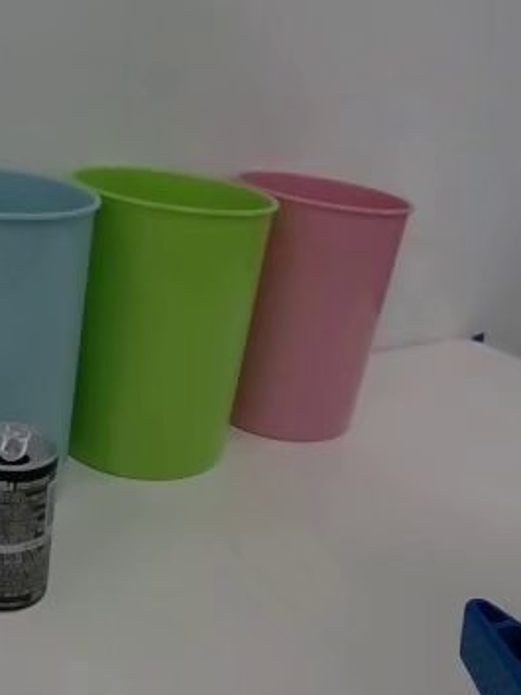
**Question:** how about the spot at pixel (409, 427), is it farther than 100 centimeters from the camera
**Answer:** No.

